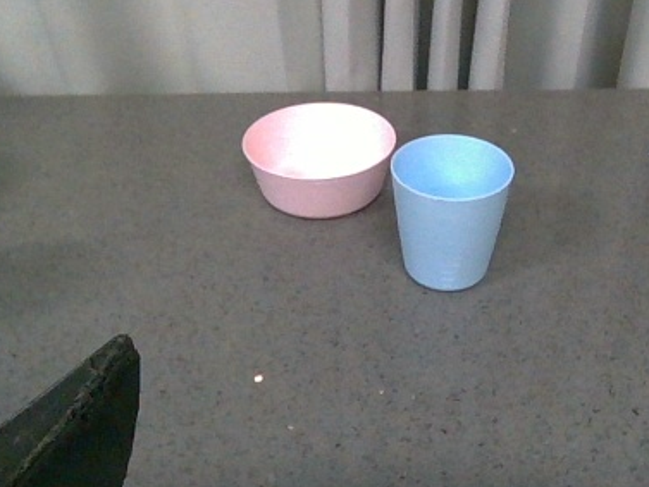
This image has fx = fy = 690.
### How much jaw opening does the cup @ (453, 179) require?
approx. 2.6 in

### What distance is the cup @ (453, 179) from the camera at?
approx. 18.3 in

